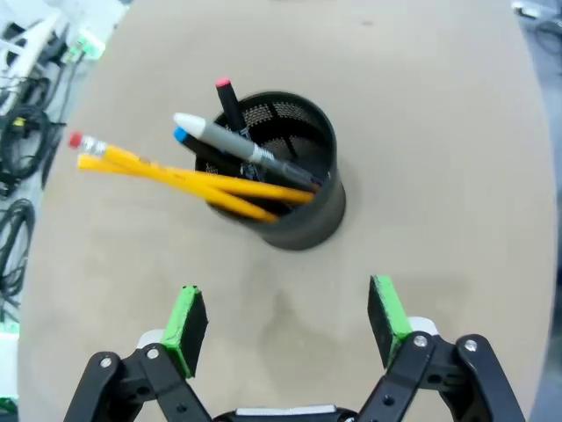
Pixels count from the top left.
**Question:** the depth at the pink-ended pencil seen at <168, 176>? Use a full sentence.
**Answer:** From where the picture was taken, the pink-ended pencil seen at <168, 176> is about 14.6 centimeters away.

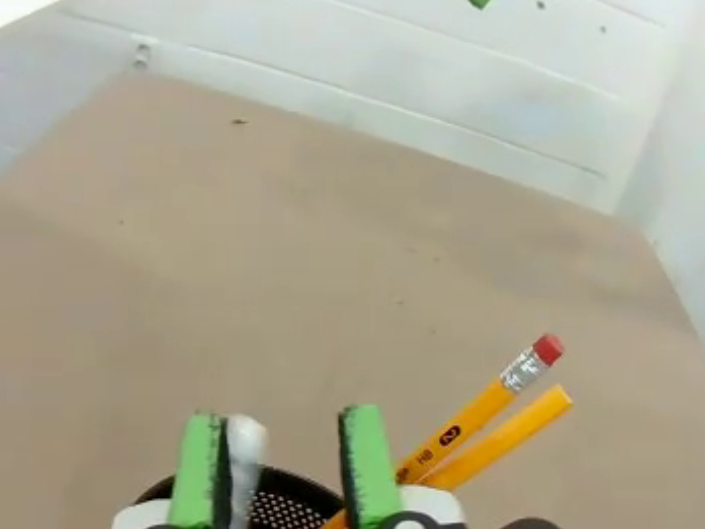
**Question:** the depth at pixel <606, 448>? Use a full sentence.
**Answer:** From where the picture was taken, pixel <606, 448> is about 43.8 centimeters away.

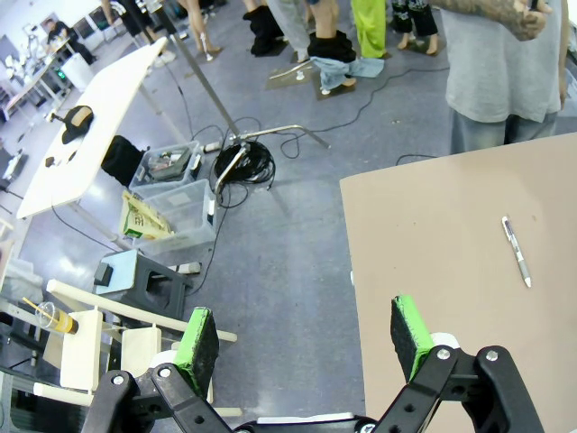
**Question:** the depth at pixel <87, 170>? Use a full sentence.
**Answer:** From where the picture was taken, pixel <87, 170> is about 111.0 centimeters away.

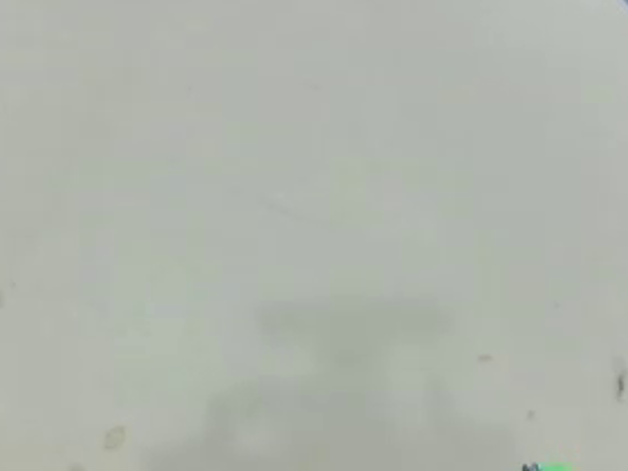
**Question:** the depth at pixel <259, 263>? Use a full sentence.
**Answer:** From where the picture was taken, pixel <259, 263> is about 34.1 centimeters away.

